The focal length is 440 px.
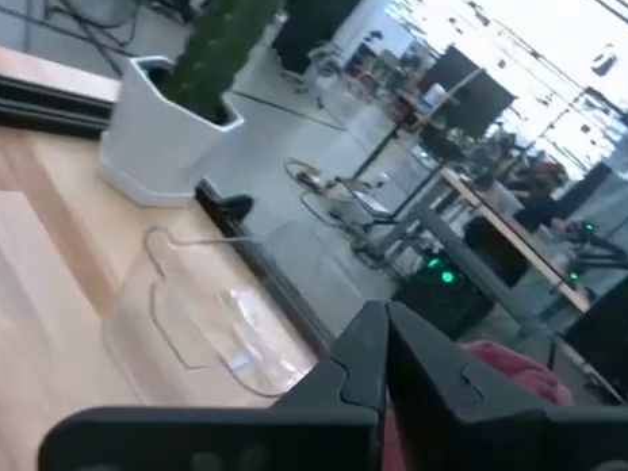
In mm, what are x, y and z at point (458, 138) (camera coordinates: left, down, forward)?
(-1105, -739, 3305)

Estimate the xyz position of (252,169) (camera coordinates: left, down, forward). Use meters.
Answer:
(0.417, -0.451, 3.071)

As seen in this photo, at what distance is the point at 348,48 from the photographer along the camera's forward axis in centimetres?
451.9

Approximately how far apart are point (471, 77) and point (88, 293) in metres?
3.31

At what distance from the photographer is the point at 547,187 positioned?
3.32m

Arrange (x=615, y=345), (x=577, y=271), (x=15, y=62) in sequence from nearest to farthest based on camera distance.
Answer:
(x=15, y=62) → (x=577, y=271) → (x=615, y=345)

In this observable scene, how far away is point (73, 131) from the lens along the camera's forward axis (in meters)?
0.57

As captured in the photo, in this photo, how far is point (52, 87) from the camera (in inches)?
22.73

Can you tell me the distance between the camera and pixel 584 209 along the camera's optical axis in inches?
135.78

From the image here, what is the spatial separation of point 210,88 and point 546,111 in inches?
152.98

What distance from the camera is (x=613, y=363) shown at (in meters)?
3.33

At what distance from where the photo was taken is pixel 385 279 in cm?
313.0

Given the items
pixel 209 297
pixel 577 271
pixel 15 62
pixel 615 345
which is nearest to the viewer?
pixel 209 297

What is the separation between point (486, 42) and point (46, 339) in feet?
14.23

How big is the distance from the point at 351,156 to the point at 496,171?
5.284 feet

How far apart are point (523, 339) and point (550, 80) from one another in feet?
7.32

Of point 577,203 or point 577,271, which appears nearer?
point 577,271

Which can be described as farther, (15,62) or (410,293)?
(410,293)

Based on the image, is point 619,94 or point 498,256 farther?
point 619,94

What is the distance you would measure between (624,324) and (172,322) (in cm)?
397.4

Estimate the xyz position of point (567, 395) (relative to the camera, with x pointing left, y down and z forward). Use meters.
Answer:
(-0.212, 0.134, 0.351)

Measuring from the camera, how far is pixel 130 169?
0.53 m

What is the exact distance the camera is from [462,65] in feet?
10.54
